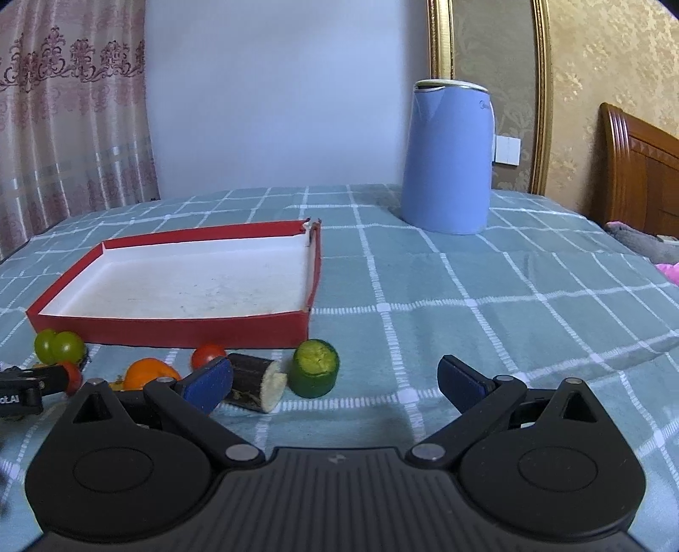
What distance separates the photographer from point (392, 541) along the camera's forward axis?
35 millimetres

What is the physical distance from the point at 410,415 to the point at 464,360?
0.228ft

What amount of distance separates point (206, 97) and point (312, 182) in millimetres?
580

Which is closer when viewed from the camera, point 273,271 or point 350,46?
point 273,271

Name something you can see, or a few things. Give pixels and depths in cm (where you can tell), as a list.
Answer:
- plain pale wall (276,94): 99.6 cm
- wooden headboard (637,170)

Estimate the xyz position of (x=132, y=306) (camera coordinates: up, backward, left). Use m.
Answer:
(-0.024, -0.284, 0.213)

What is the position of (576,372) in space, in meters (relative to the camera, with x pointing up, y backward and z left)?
(-0.070, -0.189, -0.190)

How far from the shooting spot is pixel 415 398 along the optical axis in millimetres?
193

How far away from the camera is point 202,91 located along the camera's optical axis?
102.5cm

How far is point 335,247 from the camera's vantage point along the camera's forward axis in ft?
1.31

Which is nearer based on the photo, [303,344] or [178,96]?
[303,344]

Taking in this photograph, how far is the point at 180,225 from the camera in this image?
505mm

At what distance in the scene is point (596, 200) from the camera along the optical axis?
31.95 inches

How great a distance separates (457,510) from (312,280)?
0.845 ft

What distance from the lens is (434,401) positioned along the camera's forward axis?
0.616ft

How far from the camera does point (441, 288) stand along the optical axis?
1.015 ft

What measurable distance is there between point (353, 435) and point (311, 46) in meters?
1.17

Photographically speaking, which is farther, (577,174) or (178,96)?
(178,96)
